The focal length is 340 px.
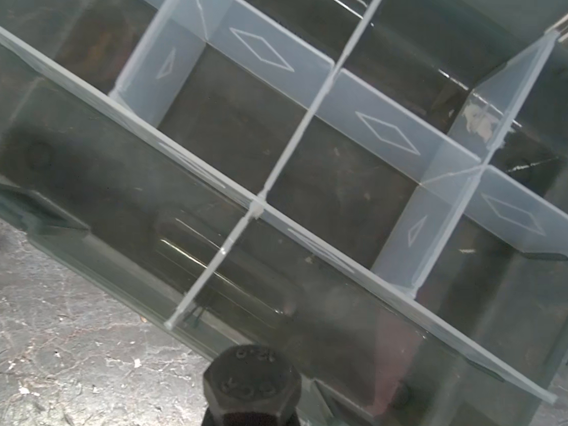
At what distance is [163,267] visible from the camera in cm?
18.8

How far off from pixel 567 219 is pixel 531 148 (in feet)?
0.26

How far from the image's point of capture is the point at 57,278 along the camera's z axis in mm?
181

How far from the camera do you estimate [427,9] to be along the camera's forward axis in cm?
18.7

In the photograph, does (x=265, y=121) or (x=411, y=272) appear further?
(x=265, y=121)

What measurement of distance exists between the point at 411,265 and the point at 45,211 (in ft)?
0.60

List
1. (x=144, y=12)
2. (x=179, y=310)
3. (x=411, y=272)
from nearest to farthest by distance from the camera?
(x=179, y=310) → (x=411, y=272) → (x=144, y=12)

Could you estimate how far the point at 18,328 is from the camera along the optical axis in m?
0.18

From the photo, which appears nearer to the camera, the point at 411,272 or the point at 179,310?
the point at 179,310

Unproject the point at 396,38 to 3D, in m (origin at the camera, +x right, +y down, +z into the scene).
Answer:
(0.063, -0.093, 0.210)

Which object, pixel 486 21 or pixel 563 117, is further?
pixel 563 117

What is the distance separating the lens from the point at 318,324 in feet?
0.64

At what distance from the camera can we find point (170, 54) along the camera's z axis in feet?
0.54

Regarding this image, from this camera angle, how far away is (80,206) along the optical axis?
18.5 centimetres

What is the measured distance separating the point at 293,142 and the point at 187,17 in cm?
7.8

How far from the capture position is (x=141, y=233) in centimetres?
18.8

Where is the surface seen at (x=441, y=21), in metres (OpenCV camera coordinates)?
(0.079, -0.090, 0.188)

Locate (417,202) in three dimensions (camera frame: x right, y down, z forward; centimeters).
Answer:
(7.1, -0.5, 19.4)

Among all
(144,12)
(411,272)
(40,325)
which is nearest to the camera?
(411,272)

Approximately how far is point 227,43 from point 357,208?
0.361ft

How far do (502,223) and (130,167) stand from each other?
205mm

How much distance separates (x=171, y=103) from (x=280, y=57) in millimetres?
69

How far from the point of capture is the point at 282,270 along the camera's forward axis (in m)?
0.19
